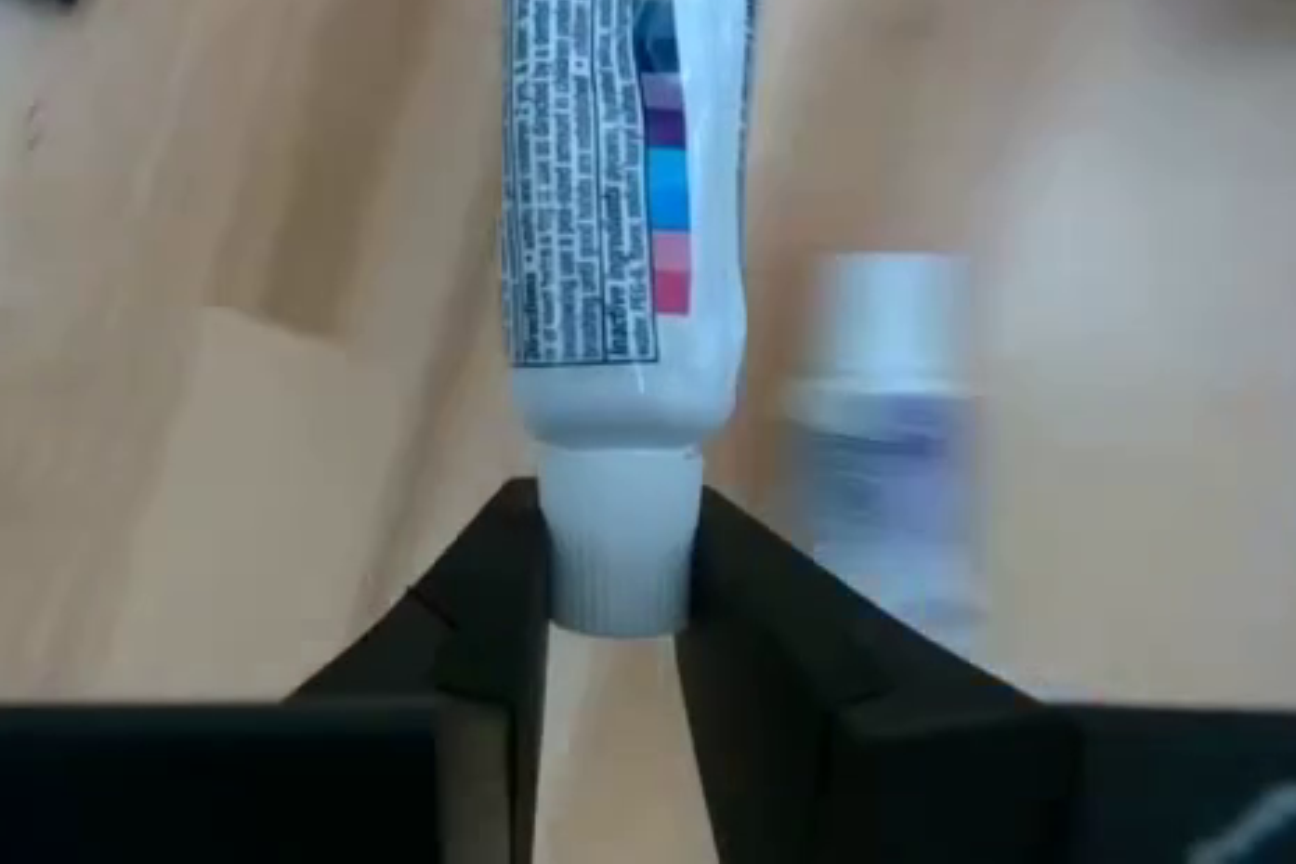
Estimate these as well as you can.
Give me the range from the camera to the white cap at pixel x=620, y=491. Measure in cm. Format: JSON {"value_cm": 8.7}
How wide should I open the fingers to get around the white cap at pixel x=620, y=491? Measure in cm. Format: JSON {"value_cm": 1.4}
